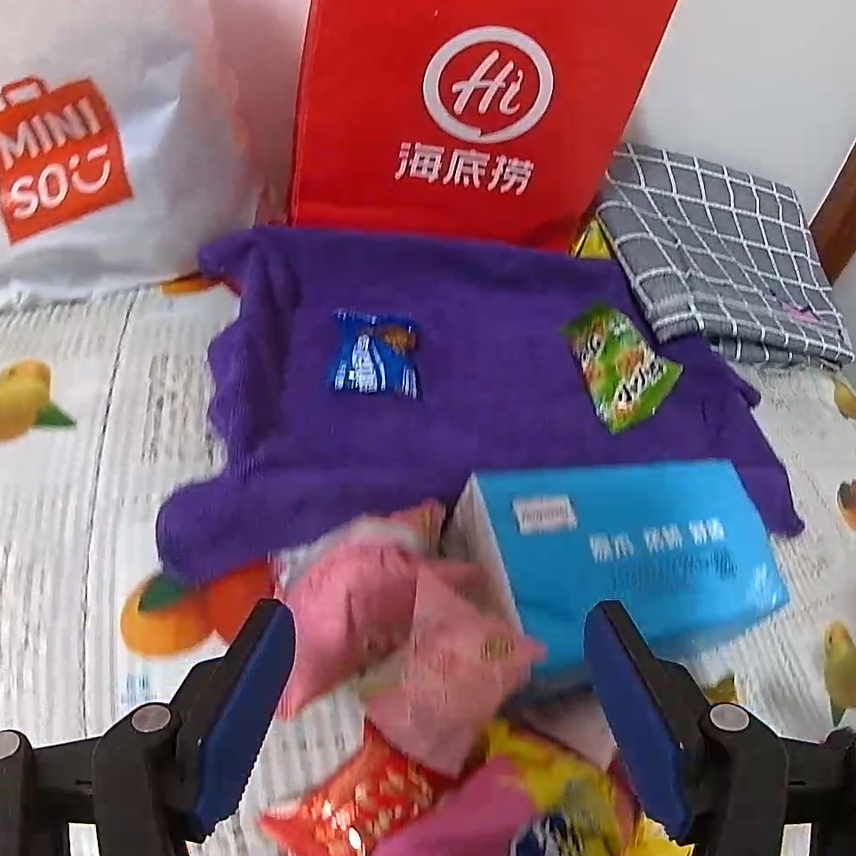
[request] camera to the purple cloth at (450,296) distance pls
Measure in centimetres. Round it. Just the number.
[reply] 38
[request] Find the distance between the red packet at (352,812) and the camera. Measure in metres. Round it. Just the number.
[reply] 0.17
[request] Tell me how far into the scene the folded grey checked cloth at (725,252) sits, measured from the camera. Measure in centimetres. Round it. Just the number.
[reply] 45
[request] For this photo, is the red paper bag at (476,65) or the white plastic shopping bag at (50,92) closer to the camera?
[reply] white plastic shopping bag
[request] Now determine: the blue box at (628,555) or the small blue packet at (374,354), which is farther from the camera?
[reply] small blue packet
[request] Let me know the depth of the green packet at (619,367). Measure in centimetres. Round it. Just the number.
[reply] 33
